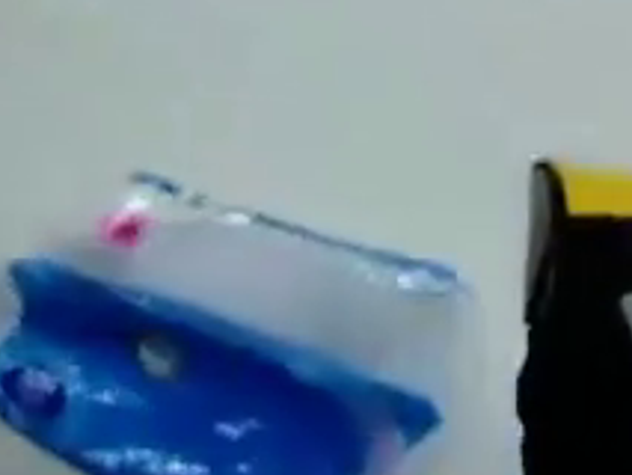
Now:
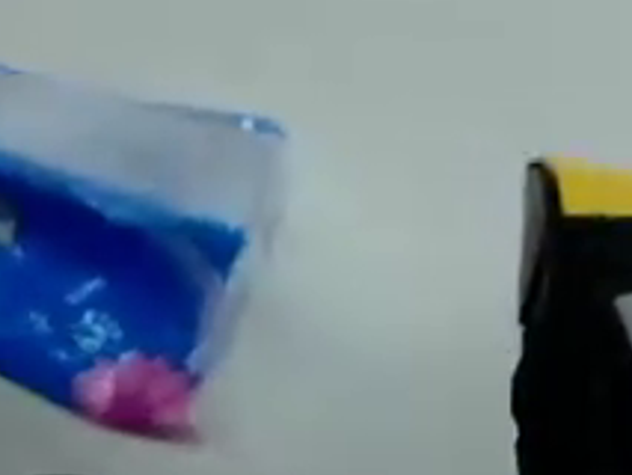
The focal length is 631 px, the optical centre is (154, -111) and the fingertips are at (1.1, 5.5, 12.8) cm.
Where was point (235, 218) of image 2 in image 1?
[429, 383]
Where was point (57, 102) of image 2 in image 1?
[226, 241]
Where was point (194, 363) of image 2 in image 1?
out of view
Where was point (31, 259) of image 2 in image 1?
[189, 395]
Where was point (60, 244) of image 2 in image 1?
[225, 385]
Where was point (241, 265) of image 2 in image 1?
[435, 432]
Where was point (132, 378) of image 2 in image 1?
out of view
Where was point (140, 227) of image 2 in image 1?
[327, 388]
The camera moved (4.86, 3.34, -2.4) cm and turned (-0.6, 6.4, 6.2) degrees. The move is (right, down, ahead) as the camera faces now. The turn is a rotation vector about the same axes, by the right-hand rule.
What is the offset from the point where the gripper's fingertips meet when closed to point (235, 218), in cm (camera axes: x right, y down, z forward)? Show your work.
Match in image 1: (429, 383)
Lens distortion: too large to triangulate
Depth ≈ 14.6 cm
Right of the camera ≈ 2.1 cm
Down from the camera ≈ 8.5 cm
From the fingertips = (right, down, depth) - fingertips = (2.1, 8.5, 14.6) - (1.1, 5.5, 12.8) = (1.0, 3.0, 1.8) cm
Between the fingers? no
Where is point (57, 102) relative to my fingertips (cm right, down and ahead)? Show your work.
Match in image 1: (226, 241)
Lens distortion: too large to triangulate
Depth ≈ 17.6 cm
Right of the camera ≈ -2.8 cm
Down from the camera ≈ 6.2 cm
From the fingertips = (right, down, depth) - fingertips = (-2.8, 6.2, 17.6) - (1.1, 5.5, 12.8) = (-3.9, 0.7, 4.8) cm
Between the fingers? no
